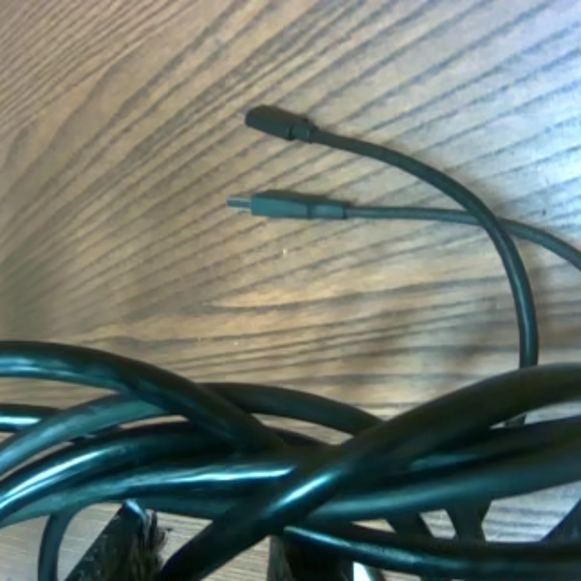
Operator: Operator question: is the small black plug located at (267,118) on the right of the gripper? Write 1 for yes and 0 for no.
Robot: 1
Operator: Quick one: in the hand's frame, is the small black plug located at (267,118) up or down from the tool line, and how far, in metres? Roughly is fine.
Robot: 0.05 up
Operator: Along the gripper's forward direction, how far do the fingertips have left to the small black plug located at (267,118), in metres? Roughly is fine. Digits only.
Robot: 0.17
